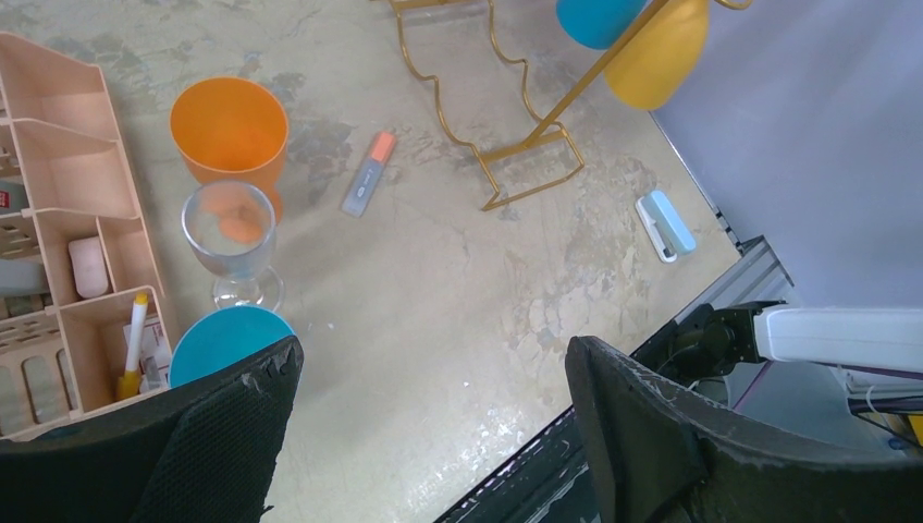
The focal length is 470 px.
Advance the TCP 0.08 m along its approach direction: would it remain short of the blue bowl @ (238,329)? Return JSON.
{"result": true}
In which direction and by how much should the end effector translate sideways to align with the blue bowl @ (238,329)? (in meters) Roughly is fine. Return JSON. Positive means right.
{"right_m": -0.16}
